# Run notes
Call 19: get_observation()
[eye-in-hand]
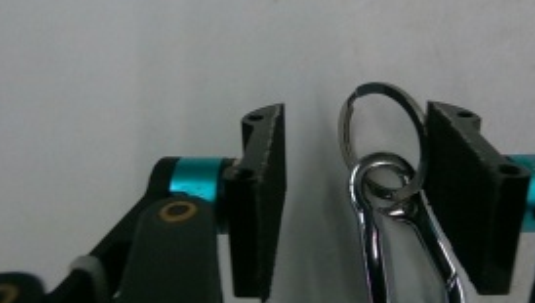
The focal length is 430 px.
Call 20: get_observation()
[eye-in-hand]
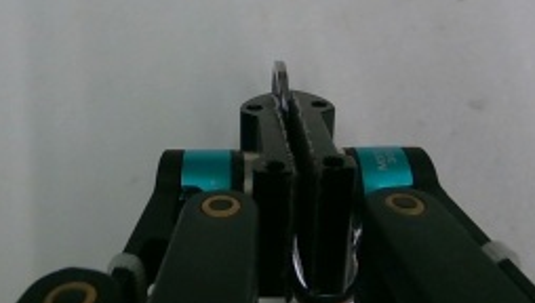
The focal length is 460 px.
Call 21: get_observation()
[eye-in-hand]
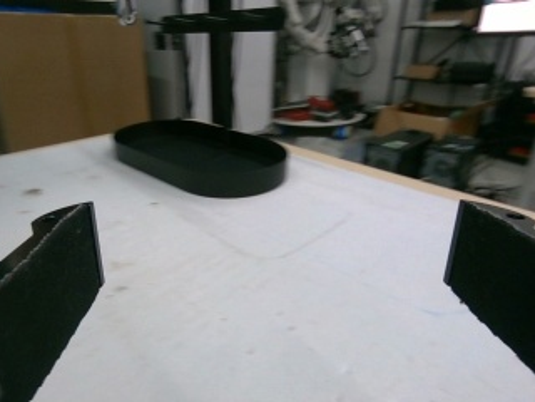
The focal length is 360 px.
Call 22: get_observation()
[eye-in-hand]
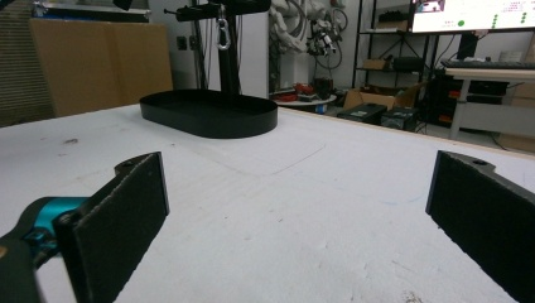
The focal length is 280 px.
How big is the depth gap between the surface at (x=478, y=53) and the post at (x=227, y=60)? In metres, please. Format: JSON {"estimate_m": 1.84}
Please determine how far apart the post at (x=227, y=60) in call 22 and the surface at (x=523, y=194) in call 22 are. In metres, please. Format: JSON {"estimate_m": 0.51}
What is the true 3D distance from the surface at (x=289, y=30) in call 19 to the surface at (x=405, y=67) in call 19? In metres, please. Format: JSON {"estimate_m": 0.04}
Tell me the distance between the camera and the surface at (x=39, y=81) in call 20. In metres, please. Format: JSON {"estimate_m": 0.13}
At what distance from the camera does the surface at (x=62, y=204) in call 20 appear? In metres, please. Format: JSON {"estimate_m": 0.12}
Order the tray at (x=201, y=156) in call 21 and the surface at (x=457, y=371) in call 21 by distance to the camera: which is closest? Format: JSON {"estimate": "surface at (x=457, y=371) in call 21"}
